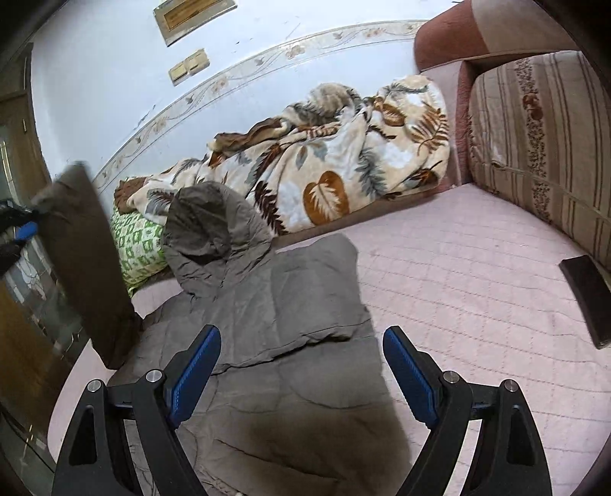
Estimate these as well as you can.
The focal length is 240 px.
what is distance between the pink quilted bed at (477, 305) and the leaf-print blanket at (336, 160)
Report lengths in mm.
420

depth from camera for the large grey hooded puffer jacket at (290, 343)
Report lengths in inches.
9.9

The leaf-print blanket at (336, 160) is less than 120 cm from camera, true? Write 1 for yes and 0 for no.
1

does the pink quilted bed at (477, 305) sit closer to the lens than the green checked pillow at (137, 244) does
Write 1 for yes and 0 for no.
1

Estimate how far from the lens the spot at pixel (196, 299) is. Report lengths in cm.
46.8

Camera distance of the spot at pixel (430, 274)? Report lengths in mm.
312

